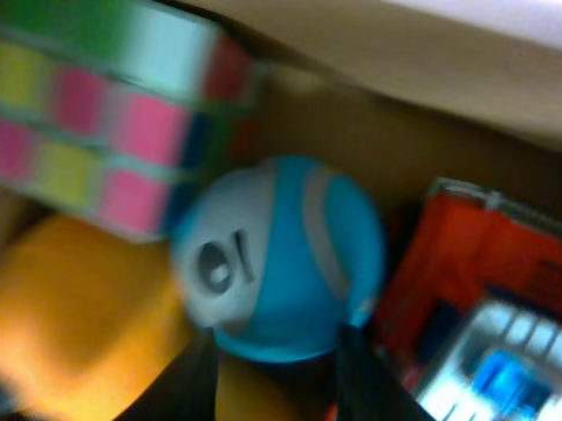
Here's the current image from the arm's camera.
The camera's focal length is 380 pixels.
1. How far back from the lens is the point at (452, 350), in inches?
3.2
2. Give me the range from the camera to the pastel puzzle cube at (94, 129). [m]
0.091
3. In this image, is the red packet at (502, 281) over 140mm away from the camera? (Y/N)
N
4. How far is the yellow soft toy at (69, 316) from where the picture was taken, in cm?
9.9
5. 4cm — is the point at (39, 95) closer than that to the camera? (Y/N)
N
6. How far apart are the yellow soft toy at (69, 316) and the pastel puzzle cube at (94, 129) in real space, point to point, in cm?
5.1
